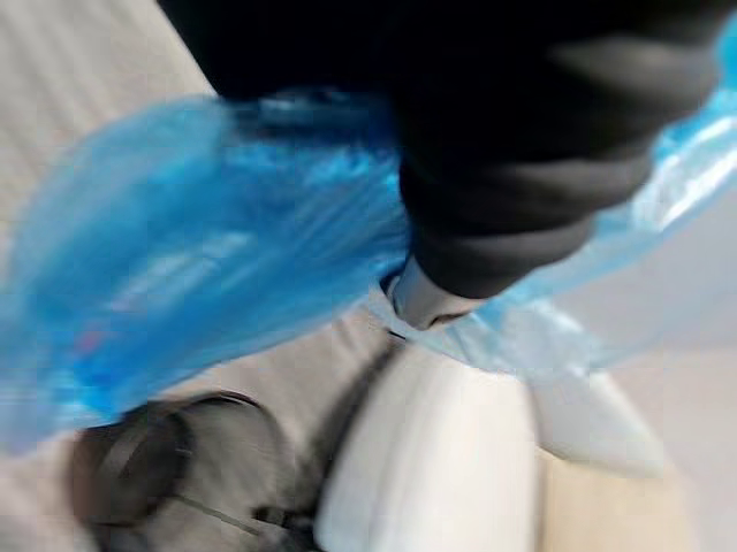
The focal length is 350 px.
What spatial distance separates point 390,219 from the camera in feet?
0.304

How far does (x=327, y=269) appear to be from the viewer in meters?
0.107

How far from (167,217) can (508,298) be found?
0.389ft

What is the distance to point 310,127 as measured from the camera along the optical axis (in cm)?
8.5

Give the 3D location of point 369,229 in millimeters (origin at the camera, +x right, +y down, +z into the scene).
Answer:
(-3, -15, 96)

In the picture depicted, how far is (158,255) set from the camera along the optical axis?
11.7 centimetres

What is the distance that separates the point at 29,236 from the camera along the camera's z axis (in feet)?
0.425

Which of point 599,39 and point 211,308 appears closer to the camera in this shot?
point 599,39

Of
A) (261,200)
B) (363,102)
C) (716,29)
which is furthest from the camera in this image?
(261,200)

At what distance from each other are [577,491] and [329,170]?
1.095 meters

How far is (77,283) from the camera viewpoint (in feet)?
0.411

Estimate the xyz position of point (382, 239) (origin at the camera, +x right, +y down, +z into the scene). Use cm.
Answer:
(0.1, -1.3, 9.7)

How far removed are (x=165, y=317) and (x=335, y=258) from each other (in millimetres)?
67

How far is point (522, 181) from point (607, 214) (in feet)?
0.331

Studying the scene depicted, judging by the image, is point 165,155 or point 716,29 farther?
point 165,155

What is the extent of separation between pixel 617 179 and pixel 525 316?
0.102 meters

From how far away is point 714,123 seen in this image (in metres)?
0.134

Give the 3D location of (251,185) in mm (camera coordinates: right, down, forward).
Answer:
(-35, -27, 95)

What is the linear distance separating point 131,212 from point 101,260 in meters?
0.024

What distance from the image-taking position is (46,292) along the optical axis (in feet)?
0.419

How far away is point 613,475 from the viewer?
35.51 inches

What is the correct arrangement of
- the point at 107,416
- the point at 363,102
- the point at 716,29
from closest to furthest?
1. the point at 716,29
2. the point at 363,102
3. the point at 107,416

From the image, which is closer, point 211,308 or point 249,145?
point 249,145
